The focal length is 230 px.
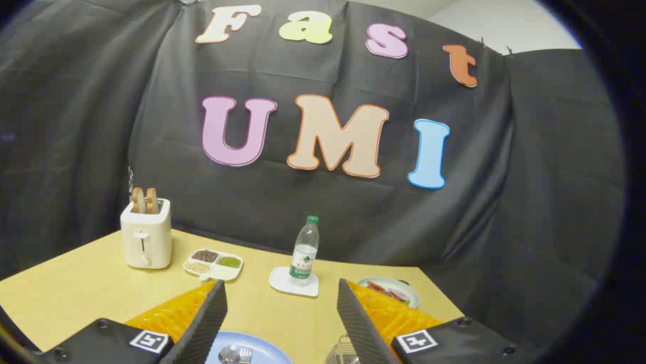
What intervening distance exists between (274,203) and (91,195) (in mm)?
827

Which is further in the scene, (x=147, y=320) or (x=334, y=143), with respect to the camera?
(x=334, y=143)

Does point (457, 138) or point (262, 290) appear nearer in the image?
point (262, 290)

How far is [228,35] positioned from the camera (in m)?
0.789

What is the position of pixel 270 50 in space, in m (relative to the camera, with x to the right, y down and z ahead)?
(-0.195, -0.631, 0.811)

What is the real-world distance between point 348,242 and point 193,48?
3.844 feet

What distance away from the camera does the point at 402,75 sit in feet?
2.776

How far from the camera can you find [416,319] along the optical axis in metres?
0.087

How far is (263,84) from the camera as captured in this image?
0.818 m

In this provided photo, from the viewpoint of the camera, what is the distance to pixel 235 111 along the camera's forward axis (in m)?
0.819

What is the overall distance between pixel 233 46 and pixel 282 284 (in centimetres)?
105.6

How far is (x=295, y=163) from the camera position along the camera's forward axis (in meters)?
0.844

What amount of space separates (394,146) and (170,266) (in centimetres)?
87.3

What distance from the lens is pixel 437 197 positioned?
85.9 cm

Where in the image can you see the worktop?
(71, 289)

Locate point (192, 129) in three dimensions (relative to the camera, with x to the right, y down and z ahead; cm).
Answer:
(-50.6, -24.8, 79.9)

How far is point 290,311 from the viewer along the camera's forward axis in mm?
451

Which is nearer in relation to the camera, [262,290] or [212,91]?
[262,290]
